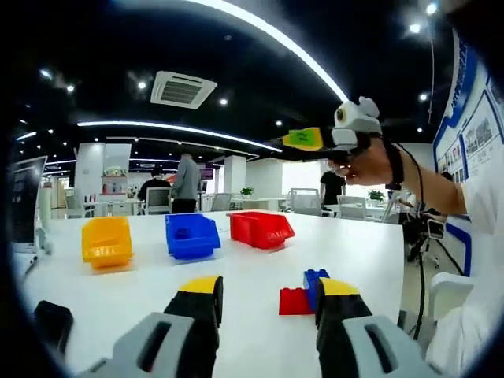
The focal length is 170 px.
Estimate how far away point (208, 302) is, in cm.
7.3
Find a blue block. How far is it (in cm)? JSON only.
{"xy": [312, 276], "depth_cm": 18.8}
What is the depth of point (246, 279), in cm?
25.8
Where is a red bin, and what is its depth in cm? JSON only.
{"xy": [261, 230], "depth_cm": 40.3}
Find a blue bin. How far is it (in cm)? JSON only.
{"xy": [191, 232], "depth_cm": 44.1}
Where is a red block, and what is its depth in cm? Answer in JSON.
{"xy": [294, 303], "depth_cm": 17.0}
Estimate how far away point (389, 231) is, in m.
0.563
